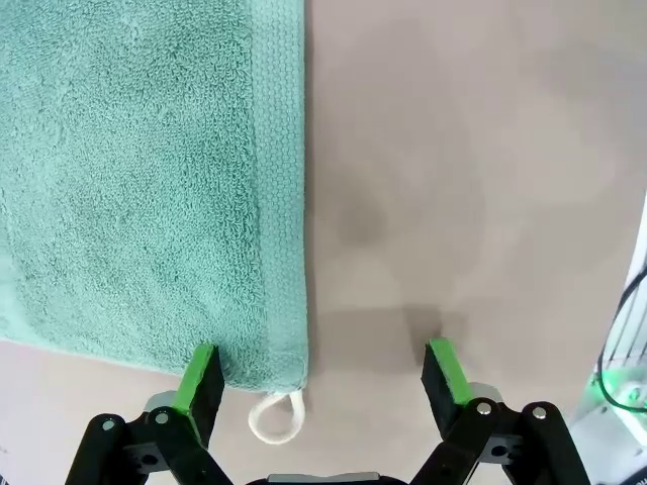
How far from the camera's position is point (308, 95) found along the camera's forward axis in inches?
4.40

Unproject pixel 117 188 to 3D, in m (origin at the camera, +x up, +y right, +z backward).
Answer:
(0.024, -0.080, -0.127)

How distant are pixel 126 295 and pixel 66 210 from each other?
0.047 meters

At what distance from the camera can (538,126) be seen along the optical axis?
109mm

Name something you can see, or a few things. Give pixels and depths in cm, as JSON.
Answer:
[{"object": "tan bench", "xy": [465, 152], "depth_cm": 11.5}]

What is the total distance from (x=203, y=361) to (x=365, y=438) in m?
0.095

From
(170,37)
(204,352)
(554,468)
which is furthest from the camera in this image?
(204,352)

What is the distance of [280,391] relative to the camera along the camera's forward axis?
0.513 ft

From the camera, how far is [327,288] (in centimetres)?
13.7

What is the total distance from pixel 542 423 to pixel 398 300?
0.232ft

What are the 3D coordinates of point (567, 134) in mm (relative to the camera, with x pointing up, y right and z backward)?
(42, 90, -109)

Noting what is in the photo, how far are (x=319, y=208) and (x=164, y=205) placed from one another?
58 mm

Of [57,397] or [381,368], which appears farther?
[57,397]

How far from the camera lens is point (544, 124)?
0.109 m

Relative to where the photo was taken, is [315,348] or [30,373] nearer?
[315,348]

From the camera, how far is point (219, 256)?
0.437 ft

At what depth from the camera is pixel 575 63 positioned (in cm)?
9.8

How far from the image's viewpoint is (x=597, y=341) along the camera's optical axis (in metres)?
0.140
